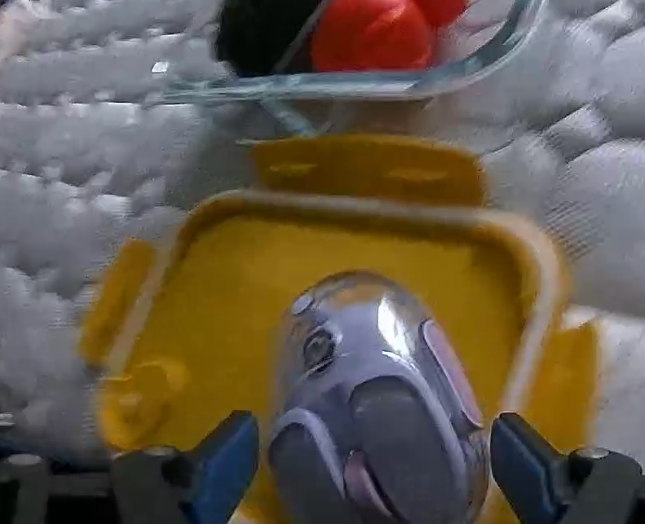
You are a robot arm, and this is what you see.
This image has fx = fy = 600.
pixel of the yellow lid: (239, 286)
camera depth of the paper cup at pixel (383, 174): Not in this picture
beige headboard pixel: Not in this picture
farther from lens, the spot at pixel (510, 103) or the purple mouse at pixel (377, 424): The spot at pixel (510, 103)
estimated depth of the spot at pixel (119, 448): 9.6 in
